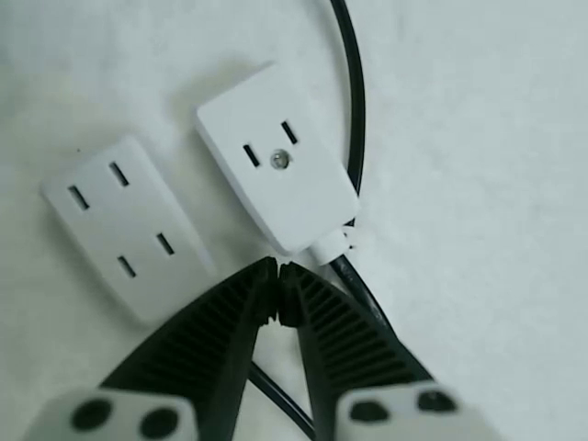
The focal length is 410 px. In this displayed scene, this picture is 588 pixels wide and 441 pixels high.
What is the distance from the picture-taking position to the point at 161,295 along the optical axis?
13.4 centimetres

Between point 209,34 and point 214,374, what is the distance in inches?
4.34

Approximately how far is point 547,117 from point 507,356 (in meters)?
0.090

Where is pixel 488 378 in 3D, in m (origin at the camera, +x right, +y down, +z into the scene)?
(0.071, 0.060, 0.159)

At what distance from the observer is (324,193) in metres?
0.134

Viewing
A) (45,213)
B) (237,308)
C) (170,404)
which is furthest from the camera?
(45,213)

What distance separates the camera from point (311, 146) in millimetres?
133

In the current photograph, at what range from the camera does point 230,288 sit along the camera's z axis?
0.114 m

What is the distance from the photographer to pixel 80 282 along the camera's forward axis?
5.47 inches

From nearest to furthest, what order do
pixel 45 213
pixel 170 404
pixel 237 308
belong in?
pixel 170 404
pixel 237 308
pixel 45 213

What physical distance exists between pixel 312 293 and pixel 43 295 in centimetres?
9.1

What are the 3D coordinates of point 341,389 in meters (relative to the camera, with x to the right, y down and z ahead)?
(0.008, 0.033, 0.081)

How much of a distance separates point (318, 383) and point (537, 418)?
12.0 cm

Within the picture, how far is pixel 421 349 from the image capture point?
153 mm

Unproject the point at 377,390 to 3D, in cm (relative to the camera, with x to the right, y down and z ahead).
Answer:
(1.4, 3.1, 7.6)

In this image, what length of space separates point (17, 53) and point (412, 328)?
16.5 centimetres

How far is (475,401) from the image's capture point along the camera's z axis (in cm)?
15.6

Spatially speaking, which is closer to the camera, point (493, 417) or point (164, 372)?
point (164, 372)

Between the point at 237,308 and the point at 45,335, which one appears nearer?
the point at 237,308

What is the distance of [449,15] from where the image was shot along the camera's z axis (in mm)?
146

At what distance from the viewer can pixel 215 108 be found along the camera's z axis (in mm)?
130

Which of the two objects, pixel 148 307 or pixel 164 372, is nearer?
pixel 164 372

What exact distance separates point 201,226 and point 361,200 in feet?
0.188
